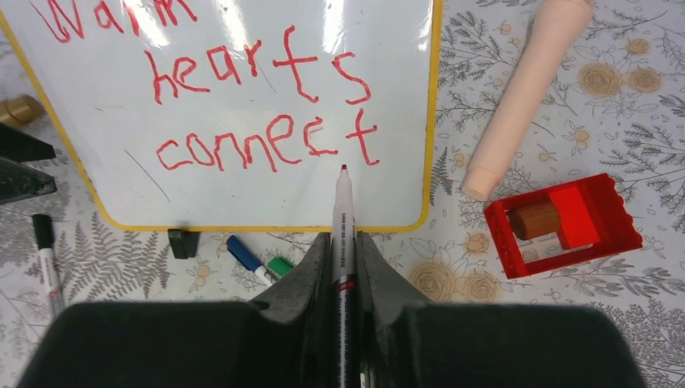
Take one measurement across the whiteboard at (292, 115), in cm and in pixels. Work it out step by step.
Real size ≈ 29.6 cm
Opposite edges: (51, 115), (432, 115)
Size in pixels = 432 - 51 = 381 px
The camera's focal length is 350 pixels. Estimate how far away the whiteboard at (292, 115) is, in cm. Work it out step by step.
Distance = focal length * real size / size in pixels = 350 * 29.6 / 381 = 27.2 cm
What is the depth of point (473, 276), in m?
0.30
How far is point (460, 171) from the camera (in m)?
0.33
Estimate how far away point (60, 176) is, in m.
0.38
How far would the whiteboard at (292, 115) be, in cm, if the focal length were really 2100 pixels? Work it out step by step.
Distance = focal length * real size / size in pixels = 2100 * 29.6 / 381 = 163.1 cm
